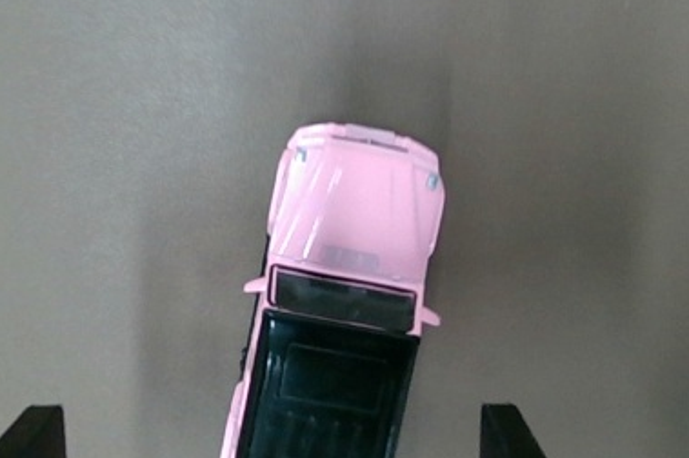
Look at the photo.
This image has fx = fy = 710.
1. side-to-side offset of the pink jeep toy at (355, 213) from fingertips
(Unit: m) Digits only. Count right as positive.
0.021
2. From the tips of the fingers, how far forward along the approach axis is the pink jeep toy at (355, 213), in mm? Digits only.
40
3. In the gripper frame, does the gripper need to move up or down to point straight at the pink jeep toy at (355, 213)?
up
